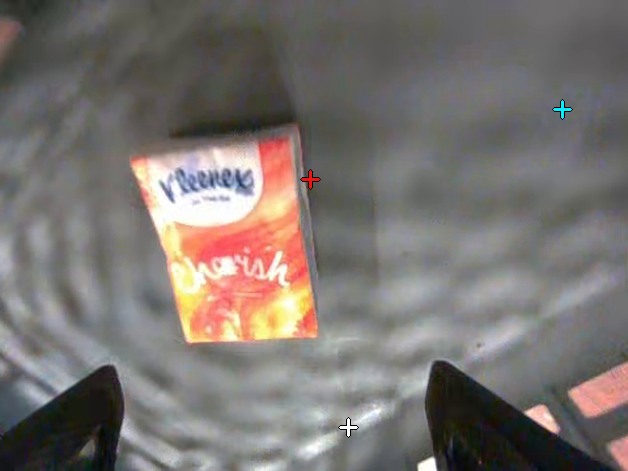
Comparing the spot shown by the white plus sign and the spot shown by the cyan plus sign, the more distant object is the spot shown by the white plus sign.
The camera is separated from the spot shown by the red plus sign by 0.156 metres.
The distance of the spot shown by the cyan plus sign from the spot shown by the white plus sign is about 0.162 metres.
